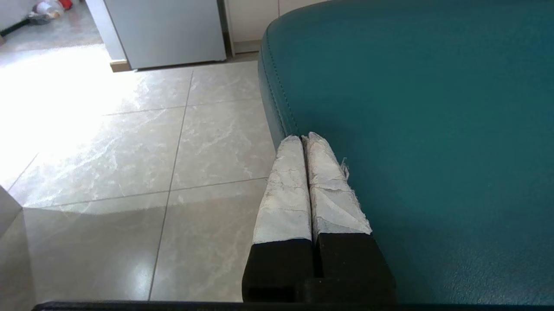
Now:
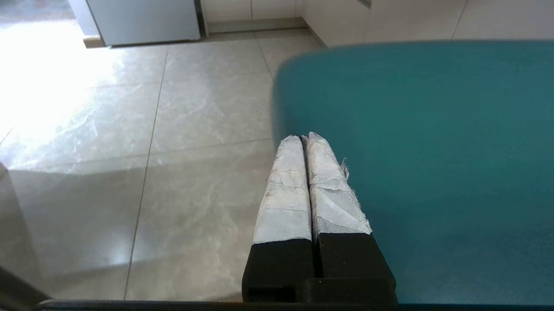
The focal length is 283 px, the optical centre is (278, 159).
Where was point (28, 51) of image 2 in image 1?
[58, 76]
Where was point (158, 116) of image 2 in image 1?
[180, 145]
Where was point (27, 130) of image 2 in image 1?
[47, 161]
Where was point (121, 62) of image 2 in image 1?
[146, 86]
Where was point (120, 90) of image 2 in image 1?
[142, 117]
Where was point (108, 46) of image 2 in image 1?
[134, 69]
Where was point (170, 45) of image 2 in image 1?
[196, 66]
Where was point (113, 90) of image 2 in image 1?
[136, 116]
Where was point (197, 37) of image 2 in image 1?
[223, 57]
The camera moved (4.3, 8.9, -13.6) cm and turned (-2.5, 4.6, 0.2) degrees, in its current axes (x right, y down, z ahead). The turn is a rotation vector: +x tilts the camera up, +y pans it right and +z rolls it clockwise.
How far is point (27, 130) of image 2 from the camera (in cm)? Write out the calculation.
Same point in image 1: (47, 161)
Lens distortion: small
Without the rotation = (47, 161) rotated by (2.5, -4.6, -0.2) degrees = (6, 149)
Parallax in x = 6 − 27 = -21 px
Pixels from centre = 6 − 278 = -272 px
Depth = (focal length × move right − pixels from centre × move ahead) / parallax = (283 × 4.3 − (-272) × (-13.6)) / (-21) = (1216.9 − 3699.2) / (-21) = -2482.3 / (-21) = 118.2 cm
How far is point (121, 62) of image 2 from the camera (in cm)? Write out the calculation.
Same point in image 1: (146, 86)
Lens distortion: small
Without the rotation = (146, 86) rotated by (2.5, -4.6, -0.2) degrees = (115, 70)
Parallax in y = 70 − 62 = 8 px, too small to triangulate
Estimated depth ≈ 166.2 cm
